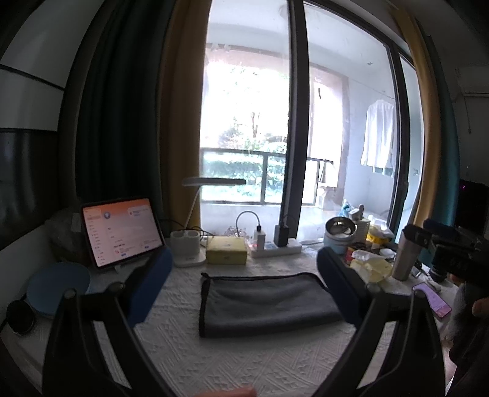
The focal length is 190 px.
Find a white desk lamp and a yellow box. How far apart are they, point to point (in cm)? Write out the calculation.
White desk lamp: at (187, 251), depth ≈ 52.4 cm
Yellow box: at (223, 250), depth ≈ 51.5 cm
Gap across the image ≈ 11.0 cm
Depth gap = 52.4 - 51.5 = 0.9 cm
Total distance = √(gap across the image² + depth gap²) = √(11.0² + 0.9²) = 11.0 cm
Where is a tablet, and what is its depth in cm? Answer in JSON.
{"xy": [121, 229], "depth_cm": 44.2}
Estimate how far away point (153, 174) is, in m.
0.528
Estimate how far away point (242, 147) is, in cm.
72.6
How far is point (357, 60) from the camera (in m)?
0.739
